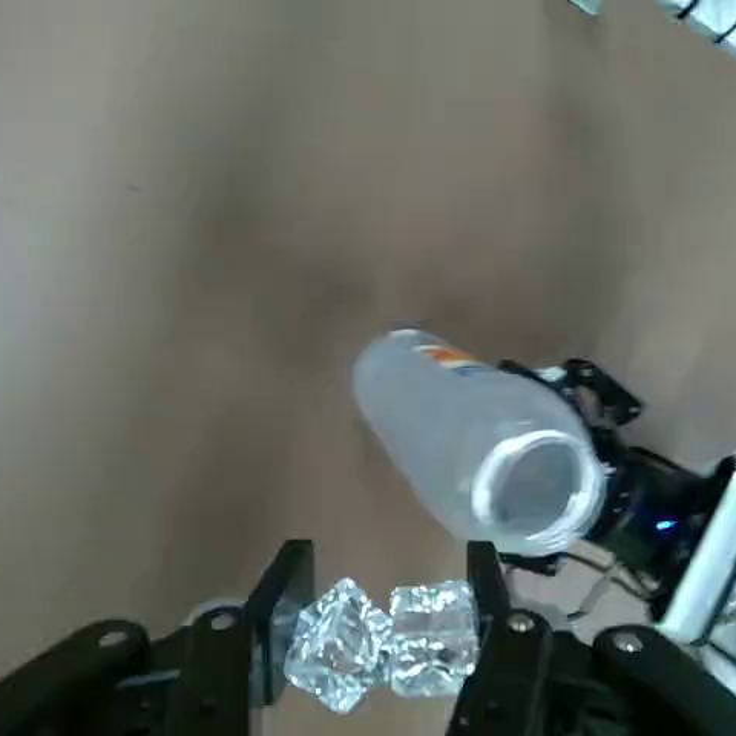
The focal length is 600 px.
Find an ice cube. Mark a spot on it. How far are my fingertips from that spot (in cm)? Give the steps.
Where the fingertips would meet: pixel (391, 569), depth: about 15.6 cm
Ice cube: pixel (436, 629), depth: about 12.9 cm
Forward = object depth - fingertip depth = 12.9 - 15.6 = -2.7 cm
Right of the fingertips: about 1.1 cm
Down from the fingertips: about 0.5 cm
Distance = sqrt(forward^2 + right^2 + down^2) = sqrt((-2.7)^2 + 1.1^2 + 0.5^2) = 3.0 cm
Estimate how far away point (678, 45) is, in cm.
50.9
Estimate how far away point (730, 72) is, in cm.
52.9
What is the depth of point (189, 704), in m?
0.078
